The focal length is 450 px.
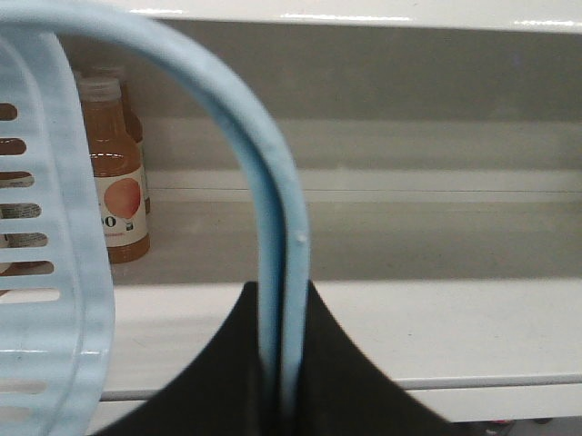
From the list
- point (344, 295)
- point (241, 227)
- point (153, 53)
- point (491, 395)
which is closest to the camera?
point (153, 53)

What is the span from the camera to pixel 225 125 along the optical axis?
8.3 cm

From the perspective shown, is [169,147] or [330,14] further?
[169,147]

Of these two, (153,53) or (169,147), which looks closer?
(153,53)

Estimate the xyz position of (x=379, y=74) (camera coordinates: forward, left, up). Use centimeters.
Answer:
(58.5, -12.9, 16.3)

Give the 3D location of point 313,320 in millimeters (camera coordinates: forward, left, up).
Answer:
(90, -7, -25)

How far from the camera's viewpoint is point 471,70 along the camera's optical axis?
0.588 meters

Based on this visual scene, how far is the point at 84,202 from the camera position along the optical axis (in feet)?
0.647

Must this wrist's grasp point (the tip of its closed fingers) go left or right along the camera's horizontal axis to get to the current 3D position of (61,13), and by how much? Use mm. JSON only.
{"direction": "left", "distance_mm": 41}

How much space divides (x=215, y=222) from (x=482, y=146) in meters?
0.393

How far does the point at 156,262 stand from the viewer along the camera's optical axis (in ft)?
1.553

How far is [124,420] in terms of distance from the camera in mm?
61

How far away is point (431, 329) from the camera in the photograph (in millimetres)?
405

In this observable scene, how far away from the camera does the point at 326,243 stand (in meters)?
0.525

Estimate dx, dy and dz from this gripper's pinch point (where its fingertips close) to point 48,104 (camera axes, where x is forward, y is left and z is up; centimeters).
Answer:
(6.5, 9.6, 7.0)

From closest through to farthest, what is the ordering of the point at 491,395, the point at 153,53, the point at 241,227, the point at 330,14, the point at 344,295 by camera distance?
1. the point at 153,53
2. the point at 330,14
3. the point at 491,395
4. the point at 344,295
5. the point at 241,227

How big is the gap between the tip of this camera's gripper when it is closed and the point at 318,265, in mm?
371

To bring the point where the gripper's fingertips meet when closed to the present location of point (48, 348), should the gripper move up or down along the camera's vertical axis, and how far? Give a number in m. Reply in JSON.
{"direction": "down", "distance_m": 0.055}

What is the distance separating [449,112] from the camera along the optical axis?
2.015 ft

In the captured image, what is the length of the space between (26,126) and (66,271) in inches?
2.81

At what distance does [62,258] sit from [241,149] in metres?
0.169

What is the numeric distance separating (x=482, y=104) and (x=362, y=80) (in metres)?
0.170

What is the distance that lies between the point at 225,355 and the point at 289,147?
1.740 feet

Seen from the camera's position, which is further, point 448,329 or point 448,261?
point 448,261

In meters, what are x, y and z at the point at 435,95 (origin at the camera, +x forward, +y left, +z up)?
(0.602, -0.207, 0.139)

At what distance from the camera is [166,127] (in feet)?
1.828

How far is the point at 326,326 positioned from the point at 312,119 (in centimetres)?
53.5
